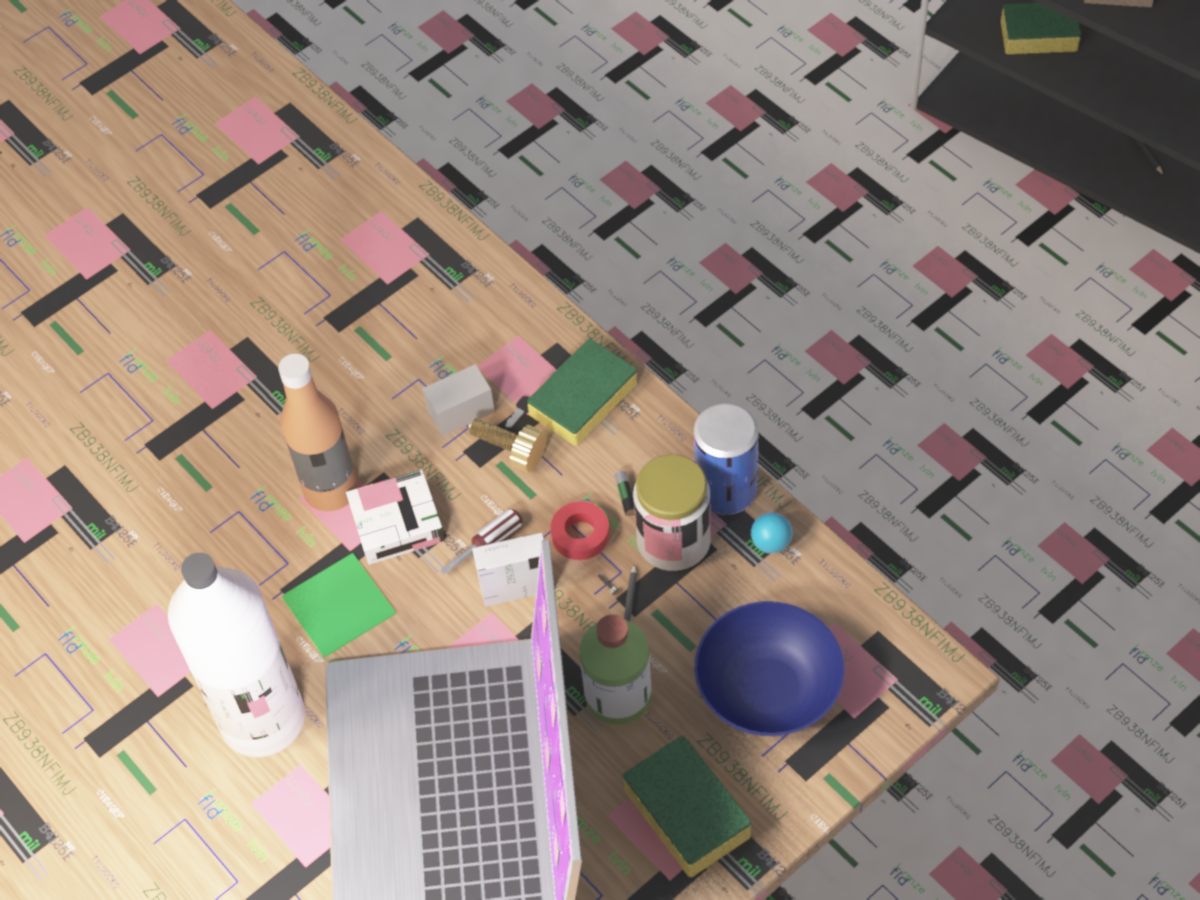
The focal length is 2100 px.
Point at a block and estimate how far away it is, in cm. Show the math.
Location: (458, 400)
Opposite edges: (429, 413), (488, 386)
Apparent size = √((488 - 429)² + (413 - 386)²) = 65 px
Physical size ≈ 7.2 cm
Distance = focal length × physical size / apparent size = 2100 × 7.2 / 65 = 232.6 cm
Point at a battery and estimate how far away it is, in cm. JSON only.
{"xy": [625, 492], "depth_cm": 224.4}
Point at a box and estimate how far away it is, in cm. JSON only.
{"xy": [508, 569], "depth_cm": 214.1}
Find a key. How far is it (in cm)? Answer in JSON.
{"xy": [519, 411], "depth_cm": 232.1}
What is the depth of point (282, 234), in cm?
247.7
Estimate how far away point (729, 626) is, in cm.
213.0
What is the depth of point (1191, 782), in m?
2.893
